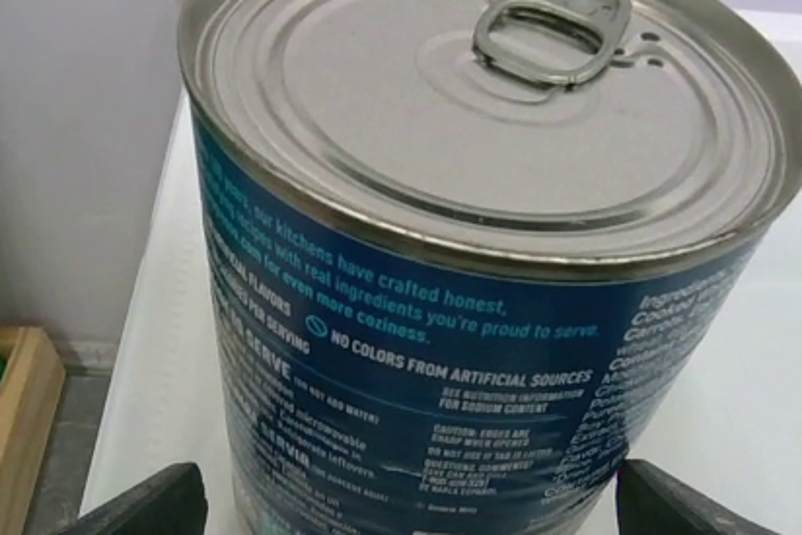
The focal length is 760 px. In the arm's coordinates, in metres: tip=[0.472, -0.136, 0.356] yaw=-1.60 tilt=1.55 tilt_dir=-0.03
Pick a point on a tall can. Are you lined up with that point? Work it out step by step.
Tall can: pixel (499, 156)
Spot straight below the gripper: (406, 478)
Offset right in the picture: about 0.006 m
Offset up in the picture: about -0.001 m
Picture right, in the arm's axes = (cos(yaw), sin(yaw)) = (cos(-1.60), sin(-1.60)) = (-0.029, -1.000)
Picture up, in the arm's axes = (-sin(yaw), cos(yaw)) = (1.000, -0.029)
Move = offset right * picture right + offset up * picture up = 0.006 * (-0.029, -1.000) + (-0.001) * (1.000, -0.029) = (-0.001, -0.006) m
Goal = tip + move = (0.472, -0.136) + (-0.001, -0.006) = (0.471, -0.142) m
Length of the move = sqrt((-0.001)^2 + (-0.006)^2) = 0.006 m
Lined up (within 0.02 m)? 0.006 < 0.02, so yes
